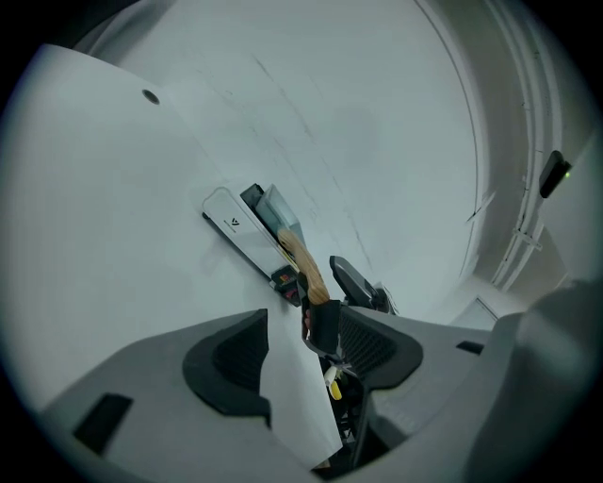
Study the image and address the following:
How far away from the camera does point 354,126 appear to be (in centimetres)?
38.1

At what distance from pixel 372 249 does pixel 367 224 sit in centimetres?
14.0

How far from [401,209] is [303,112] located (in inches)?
21.21

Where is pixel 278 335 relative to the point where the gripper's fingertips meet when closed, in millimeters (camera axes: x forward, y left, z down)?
(166, 61, 154)

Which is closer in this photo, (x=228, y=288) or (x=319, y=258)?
(x=228, y=288)

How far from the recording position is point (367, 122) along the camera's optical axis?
37.3 centimetres

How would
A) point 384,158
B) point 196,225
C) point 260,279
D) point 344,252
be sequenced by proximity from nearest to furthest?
1. point 196,225
2. point 260,279
3. point 384,158
4. point 344,252

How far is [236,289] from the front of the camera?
0.24 metres

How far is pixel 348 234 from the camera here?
578mm

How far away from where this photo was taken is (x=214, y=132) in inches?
12.95

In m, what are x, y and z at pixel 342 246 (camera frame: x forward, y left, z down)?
(0.604, -0.174, 0.026)

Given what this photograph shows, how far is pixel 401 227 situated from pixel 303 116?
60.9 cm

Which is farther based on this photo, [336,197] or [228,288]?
[336,197]

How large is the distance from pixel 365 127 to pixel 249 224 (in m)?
0.49

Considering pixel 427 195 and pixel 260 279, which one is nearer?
pixel 260 279

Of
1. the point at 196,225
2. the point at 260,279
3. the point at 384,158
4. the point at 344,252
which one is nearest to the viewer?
the point at 196,225

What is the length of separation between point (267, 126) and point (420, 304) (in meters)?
1.29

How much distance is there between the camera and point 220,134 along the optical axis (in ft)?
1.11

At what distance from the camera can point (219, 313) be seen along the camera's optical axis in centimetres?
17.8

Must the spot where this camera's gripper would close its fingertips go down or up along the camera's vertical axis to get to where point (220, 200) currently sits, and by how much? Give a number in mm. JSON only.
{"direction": "up", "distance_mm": 121}

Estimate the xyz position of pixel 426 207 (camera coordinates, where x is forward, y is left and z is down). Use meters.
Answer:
(0.546, -0.593, -0.161)

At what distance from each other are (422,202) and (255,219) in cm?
71.5

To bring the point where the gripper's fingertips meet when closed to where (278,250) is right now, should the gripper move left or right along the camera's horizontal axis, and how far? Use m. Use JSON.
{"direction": "left", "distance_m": 0.057}

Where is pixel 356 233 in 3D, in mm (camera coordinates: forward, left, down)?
(580, -229, -30)

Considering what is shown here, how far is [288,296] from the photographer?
1.107ft

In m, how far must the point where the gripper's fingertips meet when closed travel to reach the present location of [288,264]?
0.20

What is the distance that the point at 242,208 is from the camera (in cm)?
23.3
